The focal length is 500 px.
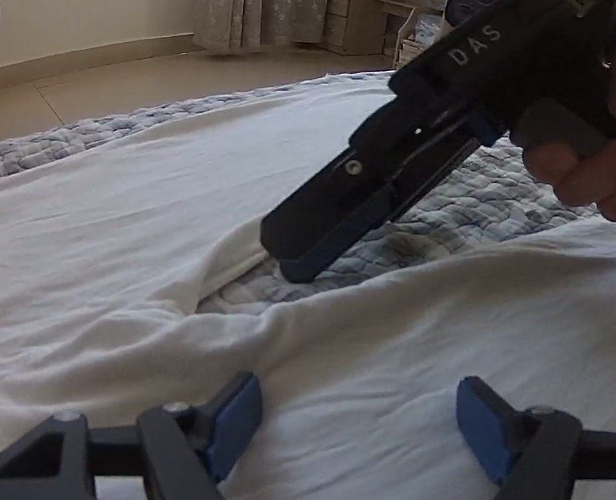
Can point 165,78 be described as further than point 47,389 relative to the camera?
Yes

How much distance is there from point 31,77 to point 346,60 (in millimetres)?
1498

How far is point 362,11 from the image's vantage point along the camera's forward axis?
2.385m

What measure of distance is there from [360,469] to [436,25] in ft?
7.360

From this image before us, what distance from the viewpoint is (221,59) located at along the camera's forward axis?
2191 mm

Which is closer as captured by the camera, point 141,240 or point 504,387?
point 504,387

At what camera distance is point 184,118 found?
0.344 metres

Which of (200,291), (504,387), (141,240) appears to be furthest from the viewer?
(141,240)

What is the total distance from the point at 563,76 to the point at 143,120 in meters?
0.295

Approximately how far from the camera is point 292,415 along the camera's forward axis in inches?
6.07

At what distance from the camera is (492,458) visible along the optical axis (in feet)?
0.344

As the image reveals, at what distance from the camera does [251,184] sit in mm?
281

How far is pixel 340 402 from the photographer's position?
0.521ft

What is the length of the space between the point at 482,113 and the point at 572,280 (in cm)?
9.9

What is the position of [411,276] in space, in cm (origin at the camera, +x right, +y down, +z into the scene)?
(4.2, 1.1, 20.5)

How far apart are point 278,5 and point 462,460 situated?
2.429m

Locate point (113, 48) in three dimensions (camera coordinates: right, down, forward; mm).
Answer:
(-903, -915, 2040)

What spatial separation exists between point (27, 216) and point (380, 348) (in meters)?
0.191

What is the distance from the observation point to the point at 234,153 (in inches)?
12.37

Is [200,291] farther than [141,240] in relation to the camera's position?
No

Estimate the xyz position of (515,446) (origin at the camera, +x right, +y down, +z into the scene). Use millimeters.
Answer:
(43, 41, 94)

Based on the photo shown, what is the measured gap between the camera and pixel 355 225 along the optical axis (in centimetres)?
19.0

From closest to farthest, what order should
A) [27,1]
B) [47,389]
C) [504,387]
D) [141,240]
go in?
[47,389], [504,387], [141,240], [27,1]
